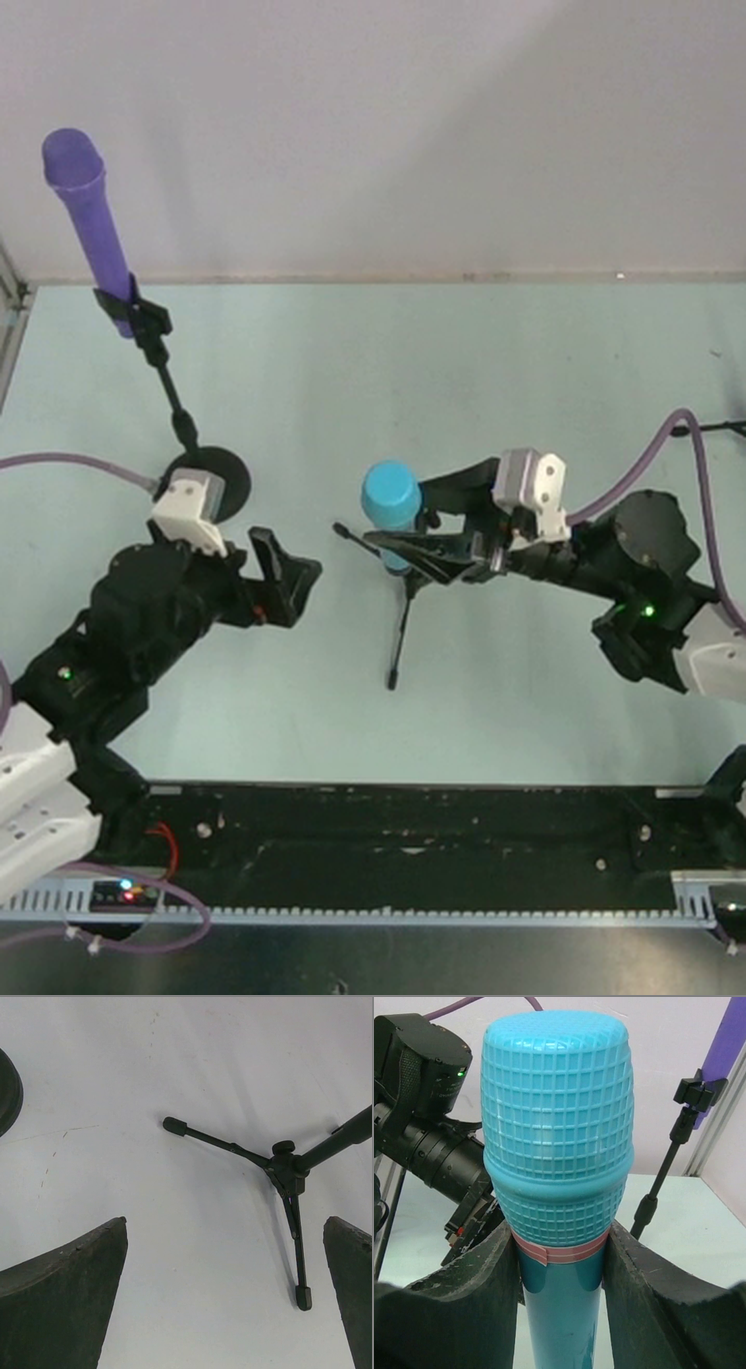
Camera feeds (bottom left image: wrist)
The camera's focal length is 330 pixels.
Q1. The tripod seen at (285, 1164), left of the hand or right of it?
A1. Right.

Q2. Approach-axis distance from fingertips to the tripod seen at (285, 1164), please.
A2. Approximately 4.9 in.

